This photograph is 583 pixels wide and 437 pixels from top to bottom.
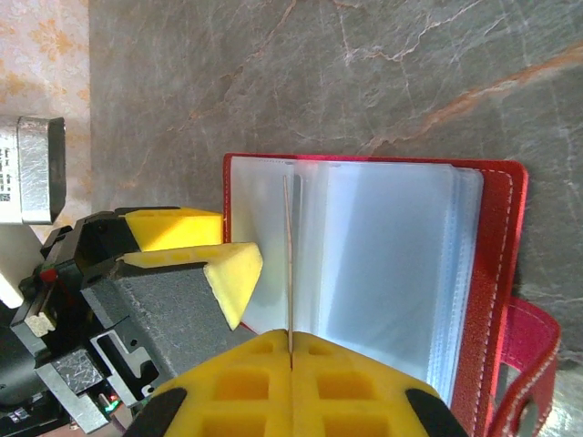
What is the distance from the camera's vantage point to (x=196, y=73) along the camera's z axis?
0.259 m

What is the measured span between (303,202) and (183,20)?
0.199 metres

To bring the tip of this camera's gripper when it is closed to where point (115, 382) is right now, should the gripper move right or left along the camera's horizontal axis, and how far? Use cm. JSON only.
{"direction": "left", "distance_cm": 7.6}

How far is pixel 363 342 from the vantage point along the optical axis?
5.66 inches

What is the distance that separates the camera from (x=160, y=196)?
320 millimetres

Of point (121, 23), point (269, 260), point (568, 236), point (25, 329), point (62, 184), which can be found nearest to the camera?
point (568, 236)

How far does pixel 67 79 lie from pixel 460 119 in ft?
2.070

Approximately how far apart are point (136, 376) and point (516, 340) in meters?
0.150

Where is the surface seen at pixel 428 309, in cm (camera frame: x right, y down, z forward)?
(4.6, 3.2, 12.1)

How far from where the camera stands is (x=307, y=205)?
164 millimetres

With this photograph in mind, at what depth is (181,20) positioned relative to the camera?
27.3 centimetres

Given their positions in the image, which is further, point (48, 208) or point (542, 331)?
point (48, 208)

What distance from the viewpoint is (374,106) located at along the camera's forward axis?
145 mm

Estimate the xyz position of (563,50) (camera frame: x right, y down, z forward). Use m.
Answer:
(0.074, -0.046, 0.098)

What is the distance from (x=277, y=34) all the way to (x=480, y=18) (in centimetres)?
10.7

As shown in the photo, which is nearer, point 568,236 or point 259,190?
point 568,236

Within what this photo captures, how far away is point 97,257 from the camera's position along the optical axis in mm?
187

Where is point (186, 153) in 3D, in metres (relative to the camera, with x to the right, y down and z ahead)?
(-0.085, -0.048, 0.277)

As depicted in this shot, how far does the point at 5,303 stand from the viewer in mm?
150

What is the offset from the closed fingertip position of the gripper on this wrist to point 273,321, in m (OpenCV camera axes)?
(-0.012, 0.021, 0.094)

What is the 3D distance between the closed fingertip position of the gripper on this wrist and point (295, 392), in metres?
0.031

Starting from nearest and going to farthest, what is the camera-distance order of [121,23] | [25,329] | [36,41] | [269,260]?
1. [25,329]
2. [269,260]
3. [121,23]
4. [36,41]

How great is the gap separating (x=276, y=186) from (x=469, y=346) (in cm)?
10.7

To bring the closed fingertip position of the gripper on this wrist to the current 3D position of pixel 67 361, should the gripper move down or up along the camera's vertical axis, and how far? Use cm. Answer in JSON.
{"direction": "down", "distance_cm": 2.2}

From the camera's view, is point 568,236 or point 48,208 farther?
point 48,208

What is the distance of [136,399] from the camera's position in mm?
153

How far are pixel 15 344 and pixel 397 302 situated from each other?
0.159 meters
